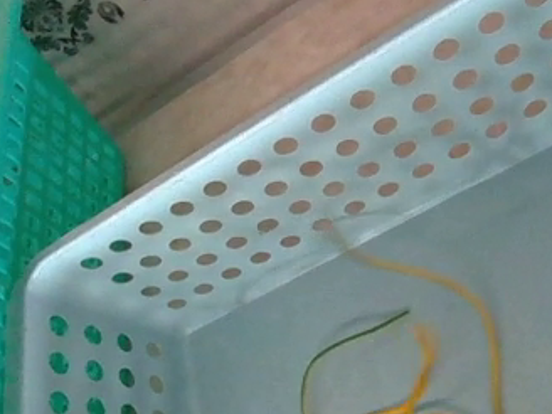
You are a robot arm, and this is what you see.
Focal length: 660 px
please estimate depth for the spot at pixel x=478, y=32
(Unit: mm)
roughly 194 millimeters
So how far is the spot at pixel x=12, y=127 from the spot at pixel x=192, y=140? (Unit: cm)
roughly 10.6 centimeters
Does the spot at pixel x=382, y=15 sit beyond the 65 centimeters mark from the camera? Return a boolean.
false
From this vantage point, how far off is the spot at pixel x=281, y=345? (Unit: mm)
roughly 269 millimeters
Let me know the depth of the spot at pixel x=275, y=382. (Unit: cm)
roughly 26.4 centimeters
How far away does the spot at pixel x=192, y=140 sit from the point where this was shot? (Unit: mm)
roughly 359 millimeters
